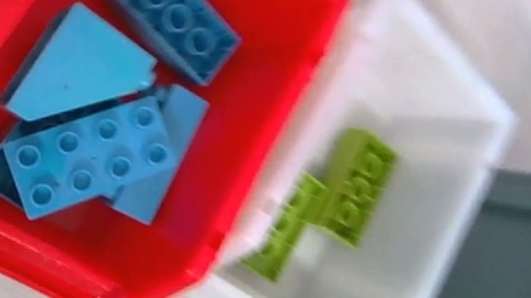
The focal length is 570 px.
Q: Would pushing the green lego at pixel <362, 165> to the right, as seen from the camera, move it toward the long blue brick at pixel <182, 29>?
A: No
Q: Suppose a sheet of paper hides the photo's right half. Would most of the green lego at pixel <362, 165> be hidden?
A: Yes
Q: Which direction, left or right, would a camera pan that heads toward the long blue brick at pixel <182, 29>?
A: Left
